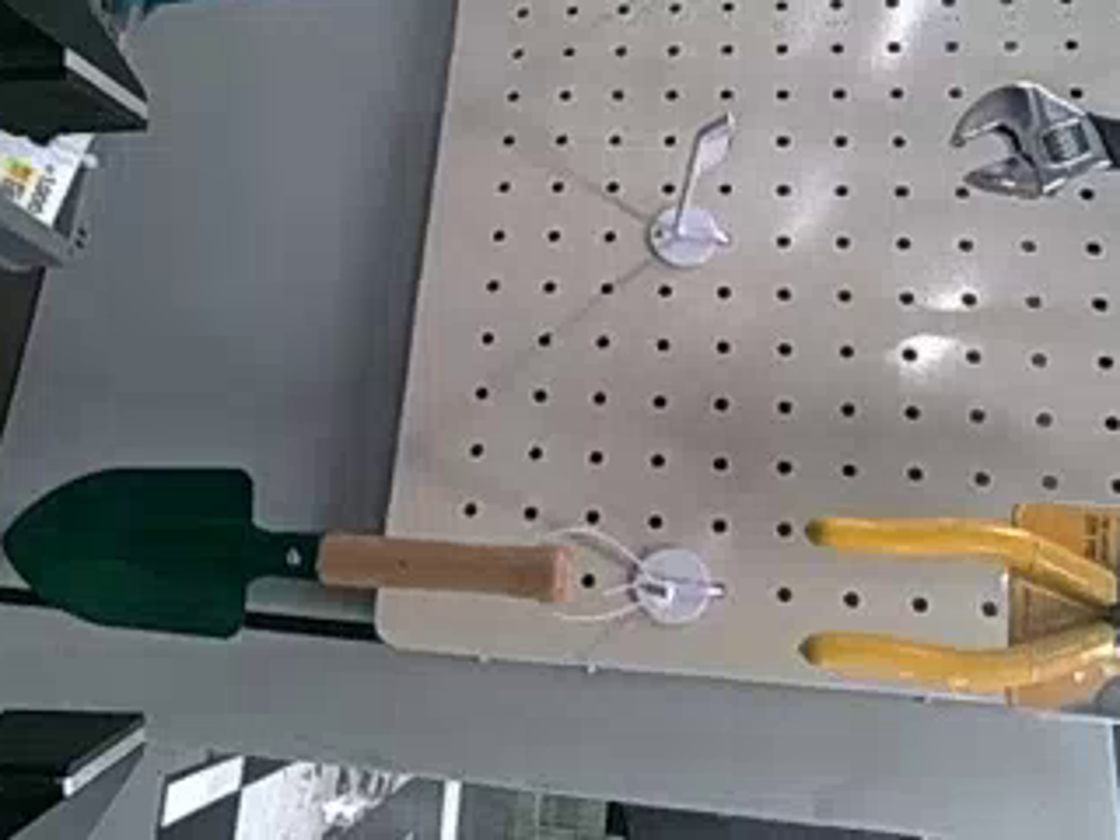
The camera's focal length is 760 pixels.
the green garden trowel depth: 27.6 cm
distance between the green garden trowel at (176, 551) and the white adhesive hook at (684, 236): 27.3 cm
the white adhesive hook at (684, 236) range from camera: 38.2 cm
